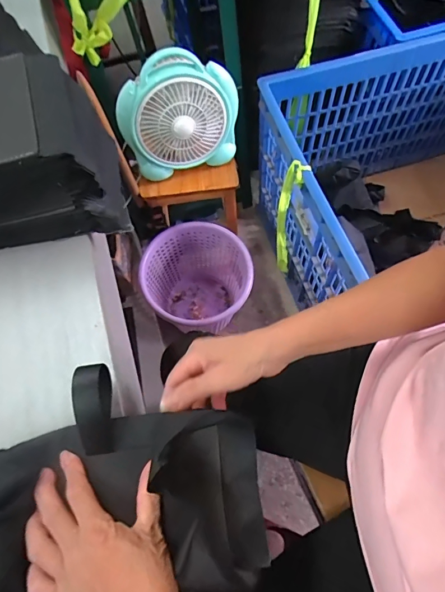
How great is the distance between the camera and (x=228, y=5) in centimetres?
80.6

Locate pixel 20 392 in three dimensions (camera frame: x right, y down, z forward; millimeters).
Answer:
(-213, 102, 416)

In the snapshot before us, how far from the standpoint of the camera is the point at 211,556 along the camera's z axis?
306 millimetres

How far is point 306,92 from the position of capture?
97.1 centimetres

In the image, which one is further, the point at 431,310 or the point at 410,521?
the point at 431,310

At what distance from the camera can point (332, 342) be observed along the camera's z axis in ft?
1.312

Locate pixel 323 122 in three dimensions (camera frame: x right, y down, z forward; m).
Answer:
(0.278, -0.477, 1.086)

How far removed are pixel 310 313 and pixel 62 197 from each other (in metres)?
0.296

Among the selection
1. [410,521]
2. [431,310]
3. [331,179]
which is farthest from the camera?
[331,179]

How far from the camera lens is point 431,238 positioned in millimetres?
1196

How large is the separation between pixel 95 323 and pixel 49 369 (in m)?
0.068

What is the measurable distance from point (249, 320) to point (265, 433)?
0.685m

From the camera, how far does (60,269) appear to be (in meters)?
0.469

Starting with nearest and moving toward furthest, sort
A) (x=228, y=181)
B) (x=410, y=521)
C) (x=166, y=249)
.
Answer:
(x=410, y=521) < (x=228, y=181) < (x=166, y=249)

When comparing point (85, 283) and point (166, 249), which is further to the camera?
point (166, 249)

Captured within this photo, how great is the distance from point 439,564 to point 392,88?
43.38 inches

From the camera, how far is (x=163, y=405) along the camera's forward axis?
1.244 feet

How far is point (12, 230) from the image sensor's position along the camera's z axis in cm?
45.7

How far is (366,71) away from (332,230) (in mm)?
479

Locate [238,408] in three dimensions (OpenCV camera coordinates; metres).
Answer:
(0.021, 0.147, 0.517)

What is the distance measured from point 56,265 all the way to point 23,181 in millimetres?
107

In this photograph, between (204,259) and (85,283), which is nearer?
(85,283)

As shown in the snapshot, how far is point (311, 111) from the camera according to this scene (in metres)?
1.032
